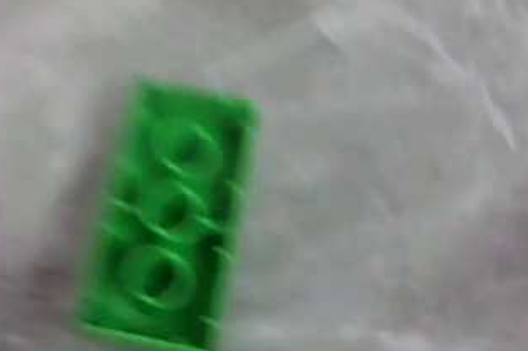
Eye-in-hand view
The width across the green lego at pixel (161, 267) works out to 3.1 centimetres.
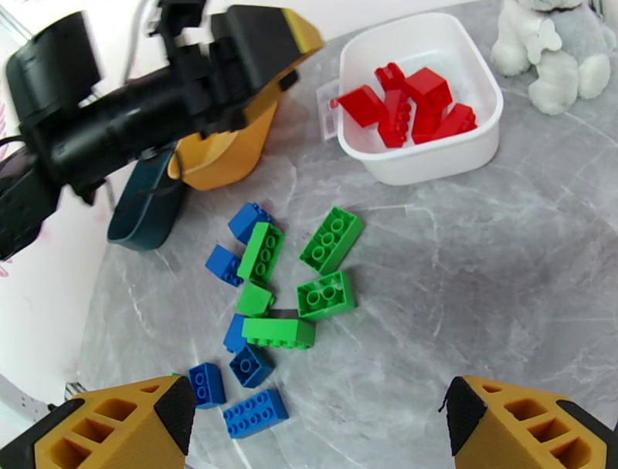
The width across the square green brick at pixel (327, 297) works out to 3.6 centimetres.
